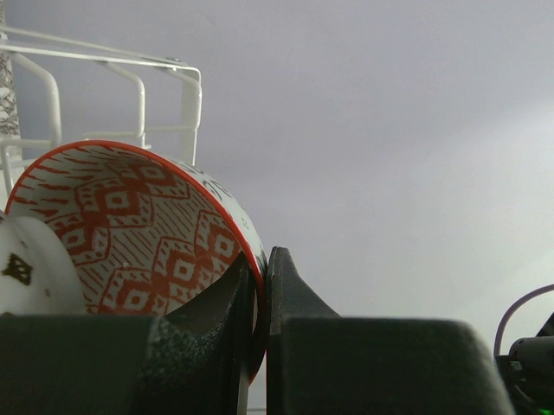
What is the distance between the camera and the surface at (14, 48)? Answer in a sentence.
Measured from the camera, the surface at (14, 48) is 5 in away.

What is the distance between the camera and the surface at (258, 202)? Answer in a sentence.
Measured from the camera, the surface at (258, 202) is 21 in away.

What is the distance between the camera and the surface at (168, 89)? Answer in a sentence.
Measured from the camera, the surface at (168, 89) is 17 in away.

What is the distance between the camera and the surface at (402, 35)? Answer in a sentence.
Measured from the camera, the surface at (402, 35) is 17 in away.

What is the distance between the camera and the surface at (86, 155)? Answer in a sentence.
Measured from the camera, the surface at (86, 155) is 5 in away.

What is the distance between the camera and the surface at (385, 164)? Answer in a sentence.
Measured from the camera, the surface at (385, 164) is 20 in away.

